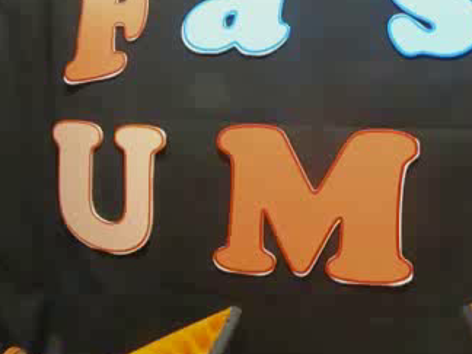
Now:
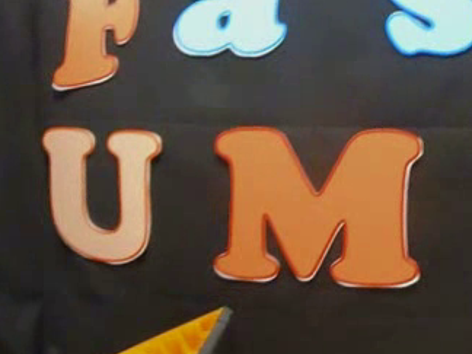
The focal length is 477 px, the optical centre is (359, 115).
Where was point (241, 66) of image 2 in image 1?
[245, 64]
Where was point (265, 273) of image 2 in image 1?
[263, 267]
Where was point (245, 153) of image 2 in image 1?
[246, 150]
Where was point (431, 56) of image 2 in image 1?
[432, 58]
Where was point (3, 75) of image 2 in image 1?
[16, 68]
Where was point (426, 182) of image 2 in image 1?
[422, 183]
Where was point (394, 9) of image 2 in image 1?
[396, 11]
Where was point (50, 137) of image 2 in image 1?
[59, 130]
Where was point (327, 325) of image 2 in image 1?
[319, 320]
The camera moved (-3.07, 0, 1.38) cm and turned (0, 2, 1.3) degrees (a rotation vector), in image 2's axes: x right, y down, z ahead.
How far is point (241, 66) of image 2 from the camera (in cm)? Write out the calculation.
Same point in image 1: (245, 64)
Lens distortion: too large to triangulate
Depth ≈ 85.0 cm
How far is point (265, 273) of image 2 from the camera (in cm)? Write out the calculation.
Same point in image 1: (263, 267)
Lens distortion: too large to triangulate
Depth ≈ 77.9 cm
